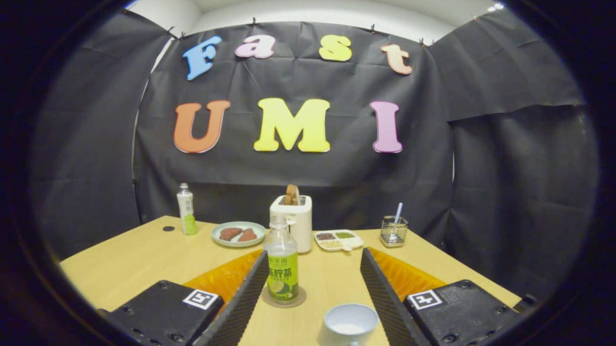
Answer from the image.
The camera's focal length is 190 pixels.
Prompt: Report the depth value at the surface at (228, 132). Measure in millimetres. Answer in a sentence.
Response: The surface at (228, 132) sits 834mm from the camera.

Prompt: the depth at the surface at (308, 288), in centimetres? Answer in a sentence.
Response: The estimated depth of the surface at (308, 288) from the camera is 35.0cm.

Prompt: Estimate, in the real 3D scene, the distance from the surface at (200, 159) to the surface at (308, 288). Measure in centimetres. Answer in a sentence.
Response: In the real scene, the surface at (200, 159) and the surface at (308, 288) are separated by 78.5cm, point to point.

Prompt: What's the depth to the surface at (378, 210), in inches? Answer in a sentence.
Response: The surface at (378, 210) has a depth from the camera of 33.9in.

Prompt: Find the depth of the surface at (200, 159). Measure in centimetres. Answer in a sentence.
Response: From the lens, the surface at (200, 159) is about 81.3cm away.

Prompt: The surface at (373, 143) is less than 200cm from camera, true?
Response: Yes.

